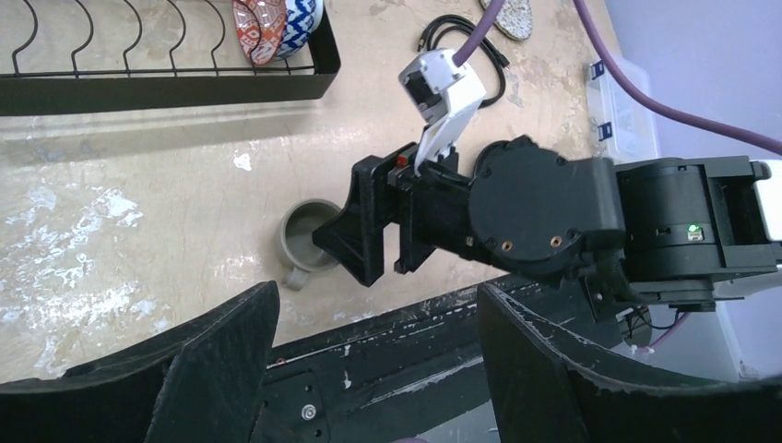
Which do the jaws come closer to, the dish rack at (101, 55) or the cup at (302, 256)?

the cup

